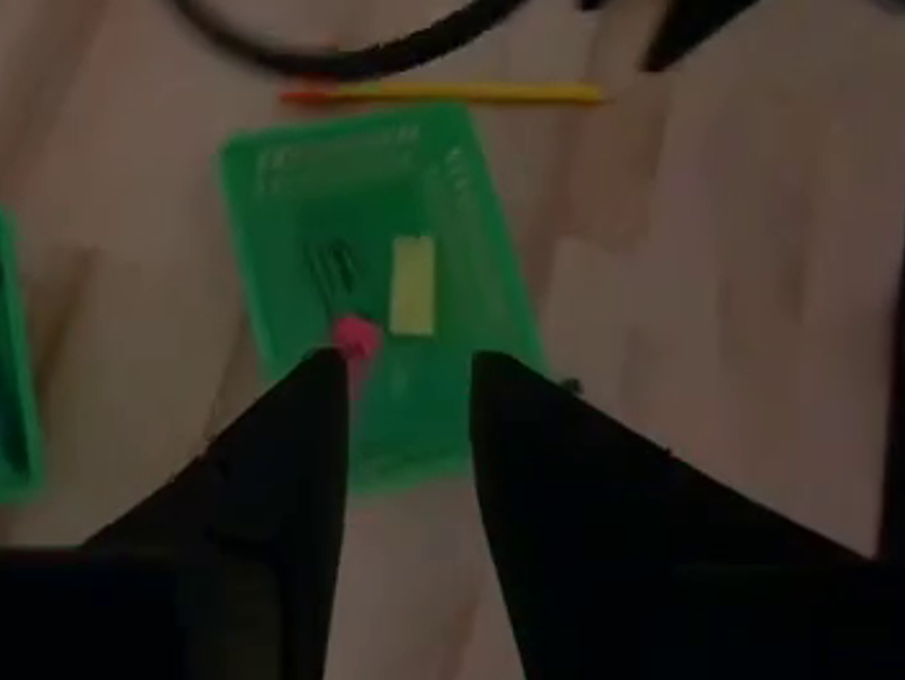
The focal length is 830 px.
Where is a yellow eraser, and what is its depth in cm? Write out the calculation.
Location: (416, 247)
Endpoints: (412, 237), (412, 334)
Size in pixels = 334 - 237 = 97 px
Physical size ~ 4.7 cm
Distance = focal length * physical size / size in pixels = 830 * 4.7 / 97 = 40.2 cm
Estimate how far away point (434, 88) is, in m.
0.427
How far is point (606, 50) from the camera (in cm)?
45.5
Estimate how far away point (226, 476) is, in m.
0.070
